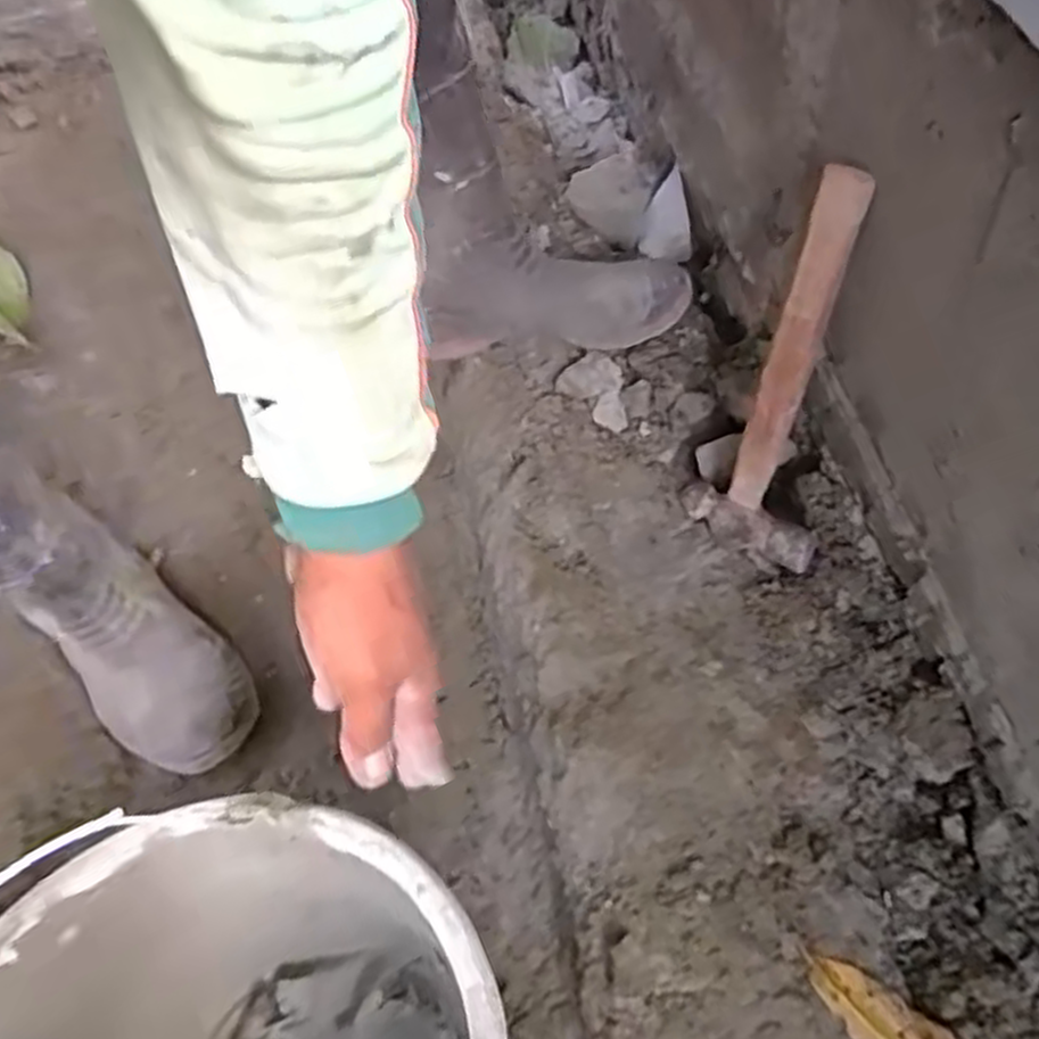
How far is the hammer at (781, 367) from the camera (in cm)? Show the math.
Edges: (832, 162), (765, 568)
Actual size parallel to the image plane ≈ 29.2 cm
Apparent size = √((832 - 765)² + (568 - 162)²) = 411 px
Focal length ≈ 860 px
Distance from the camera = focal length · actual size / apparent size = 860 · 29.2 / 411 = 61.1 cm
